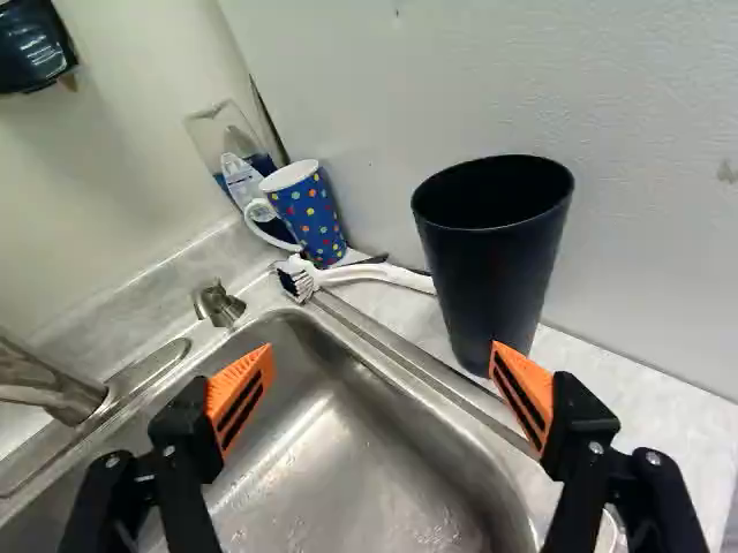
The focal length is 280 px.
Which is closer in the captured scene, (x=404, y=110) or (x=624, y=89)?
(x=624, y=89)

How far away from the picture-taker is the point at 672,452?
18.2 centimetres

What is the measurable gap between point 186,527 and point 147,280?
17.45 inches

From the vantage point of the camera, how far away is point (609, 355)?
0.776ft

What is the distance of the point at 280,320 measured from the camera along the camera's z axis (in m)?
0.401

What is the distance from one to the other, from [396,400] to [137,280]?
1.346 feet

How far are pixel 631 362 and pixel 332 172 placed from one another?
389mm

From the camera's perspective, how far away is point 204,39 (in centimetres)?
36.8

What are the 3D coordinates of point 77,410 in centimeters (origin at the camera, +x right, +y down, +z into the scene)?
(-35.9, 14.5, 31.4)

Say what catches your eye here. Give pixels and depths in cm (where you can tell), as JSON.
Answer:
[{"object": "counter", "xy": [581, 370]}, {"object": "black cup", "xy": [490, 259], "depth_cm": 14.6}, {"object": "sink", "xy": [346, 460], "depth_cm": 41.7}]

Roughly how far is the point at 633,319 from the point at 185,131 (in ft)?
1.888

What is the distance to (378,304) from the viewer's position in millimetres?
351

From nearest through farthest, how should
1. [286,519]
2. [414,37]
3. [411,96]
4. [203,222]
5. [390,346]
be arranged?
1. [414,37]
2. [411,96]
3. [390,346]
4. [286,519]
5. [203,222]

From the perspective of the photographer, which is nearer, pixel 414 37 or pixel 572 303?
pixel 414 37

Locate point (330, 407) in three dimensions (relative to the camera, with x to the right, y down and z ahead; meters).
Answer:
(-0.087, 0.204, 0.473)

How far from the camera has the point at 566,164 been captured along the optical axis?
0.583 ft

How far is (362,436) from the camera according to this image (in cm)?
43.0

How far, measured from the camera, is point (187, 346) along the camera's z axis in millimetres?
387
